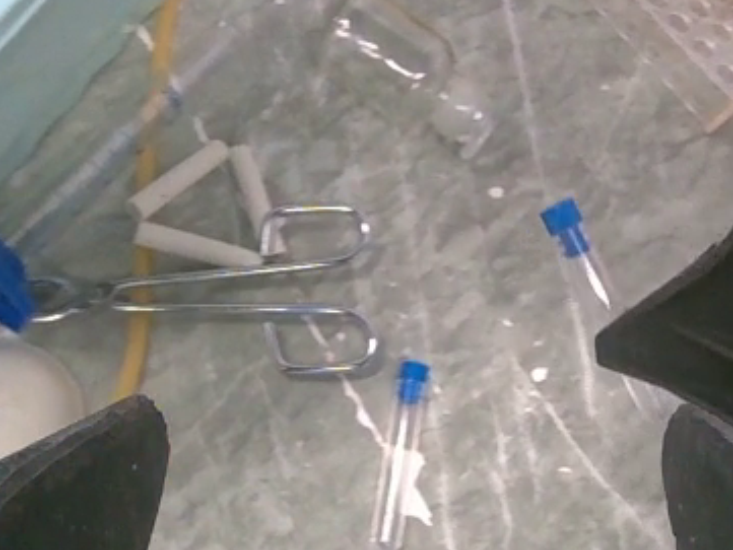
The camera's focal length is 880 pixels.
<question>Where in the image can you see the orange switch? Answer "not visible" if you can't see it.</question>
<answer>not visible</answer>
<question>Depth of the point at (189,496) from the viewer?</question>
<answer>36.2 cm.</answer>
